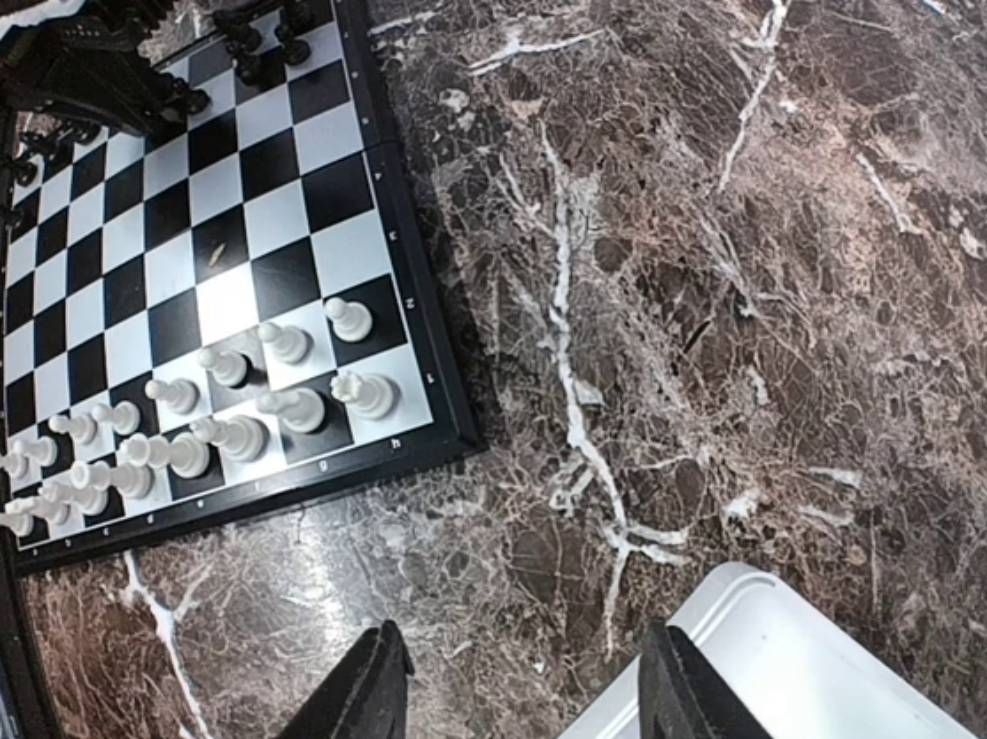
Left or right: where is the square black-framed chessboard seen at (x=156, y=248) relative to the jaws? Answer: Easy: left.
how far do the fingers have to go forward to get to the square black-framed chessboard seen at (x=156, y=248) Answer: Around 198 mm forward.
